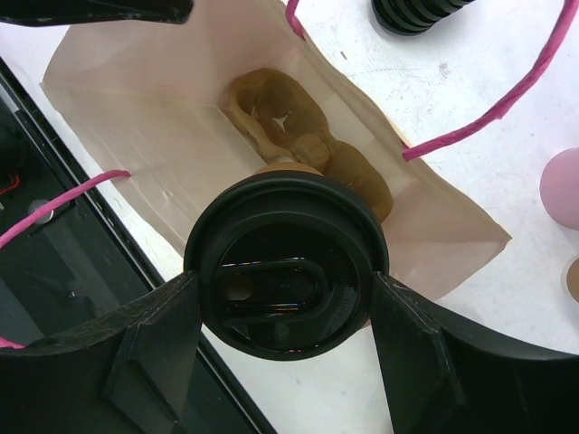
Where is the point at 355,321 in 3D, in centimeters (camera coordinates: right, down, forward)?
(2.8, 4.4, 14.7)

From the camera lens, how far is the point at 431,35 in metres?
0.451

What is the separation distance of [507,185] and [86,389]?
50.4 centimetres

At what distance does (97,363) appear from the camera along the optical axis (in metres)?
0.062

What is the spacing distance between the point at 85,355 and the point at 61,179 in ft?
1.463

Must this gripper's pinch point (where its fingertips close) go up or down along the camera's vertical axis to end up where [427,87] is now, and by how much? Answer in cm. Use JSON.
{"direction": "up", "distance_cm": 18.2}

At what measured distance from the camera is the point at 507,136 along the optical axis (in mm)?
450

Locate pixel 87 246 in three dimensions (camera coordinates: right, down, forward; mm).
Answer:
(-244, 37, 430)

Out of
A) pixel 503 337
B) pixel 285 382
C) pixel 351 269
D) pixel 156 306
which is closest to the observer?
pixel 503 337

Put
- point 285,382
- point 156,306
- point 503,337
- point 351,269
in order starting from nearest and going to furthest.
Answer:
point 503,337
point 156,306
point 351,269
point 285,382

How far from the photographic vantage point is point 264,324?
5.92 inches

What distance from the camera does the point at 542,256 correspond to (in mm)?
446

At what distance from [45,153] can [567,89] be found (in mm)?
662

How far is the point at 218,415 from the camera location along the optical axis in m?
0.427

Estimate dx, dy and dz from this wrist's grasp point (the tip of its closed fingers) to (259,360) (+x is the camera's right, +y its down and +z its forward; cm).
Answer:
(-3.2, 15.7, 28.2)

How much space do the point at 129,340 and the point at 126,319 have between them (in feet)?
0.043

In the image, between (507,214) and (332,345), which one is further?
(507,214)

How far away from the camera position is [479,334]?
0.254ft

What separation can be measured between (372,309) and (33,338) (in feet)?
1.513

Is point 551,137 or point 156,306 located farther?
point 551,137

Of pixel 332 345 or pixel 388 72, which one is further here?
pixel 388 72

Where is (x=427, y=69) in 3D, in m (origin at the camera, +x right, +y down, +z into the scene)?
(0.178, -0.187, 0.449)

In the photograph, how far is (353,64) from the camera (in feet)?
1.466

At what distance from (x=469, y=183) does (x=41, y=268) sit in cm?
53.8

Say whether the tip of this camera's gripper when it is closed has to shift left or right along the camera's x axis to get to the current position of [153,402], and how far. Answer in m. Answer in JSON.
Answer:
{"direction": "left", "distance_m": 0.030}

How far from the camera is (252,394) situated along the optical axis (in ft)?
1.409

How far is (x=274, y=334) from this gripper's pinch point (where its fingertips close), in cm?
3.2
